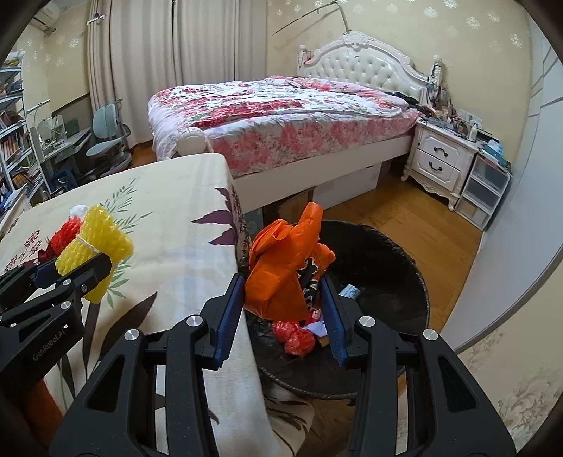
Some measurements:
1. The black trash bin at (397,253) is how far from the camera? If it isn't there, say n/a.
307 millimetres
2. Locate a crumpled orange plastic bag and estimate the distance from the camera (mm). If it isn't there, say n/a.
(281,266), 107 millimetres
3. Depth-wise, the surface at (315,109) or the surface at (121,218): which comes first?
The surface at (121,218)
